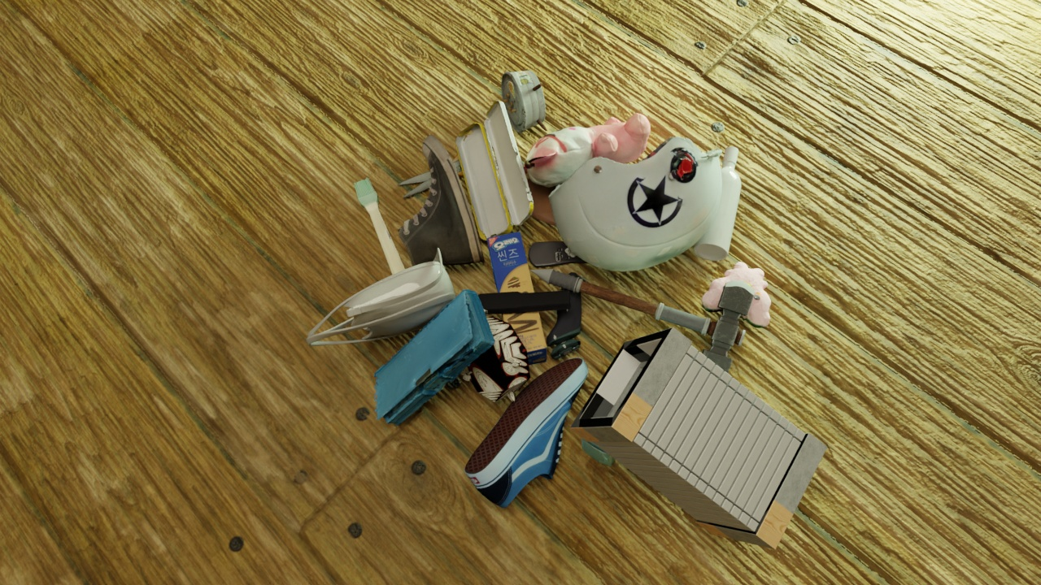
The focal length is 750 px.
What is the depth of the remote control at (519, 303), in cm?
110.0
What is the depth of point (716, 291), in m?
1.090
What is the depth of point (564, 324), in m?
1.111
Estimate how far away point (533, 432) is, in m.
1.015
